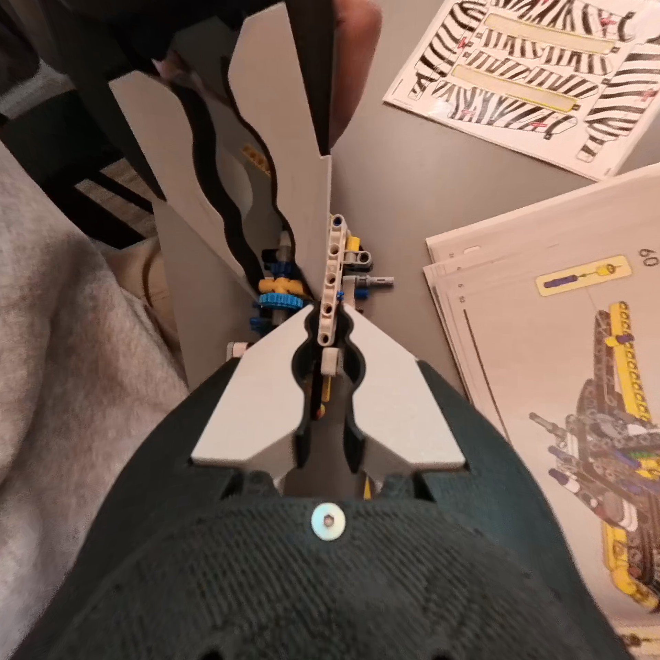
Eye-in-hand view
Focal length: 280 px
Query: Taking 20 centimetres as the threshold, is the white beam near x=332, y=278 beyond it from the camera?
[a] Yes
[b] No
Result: b
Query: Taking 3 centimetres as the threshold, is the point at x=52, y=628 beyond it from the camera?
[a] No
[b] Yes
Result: b
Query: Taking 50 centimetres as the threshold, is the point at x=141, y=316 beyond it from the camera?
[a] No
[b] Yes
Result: a
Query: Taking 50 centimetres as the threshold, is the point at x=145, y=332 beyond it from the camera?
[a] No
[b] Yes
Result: a
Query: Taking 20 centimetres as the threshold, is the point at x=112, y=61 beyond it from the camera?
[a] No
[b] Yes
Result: a
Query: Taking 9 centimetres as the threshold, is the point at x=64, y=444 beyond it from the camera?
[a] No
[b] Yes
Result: b
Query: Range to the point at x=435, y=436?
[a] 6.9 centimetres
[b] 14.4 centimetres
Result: a
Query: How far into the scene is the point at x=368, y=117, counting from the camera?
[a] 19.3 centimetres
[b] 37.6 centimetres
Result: a
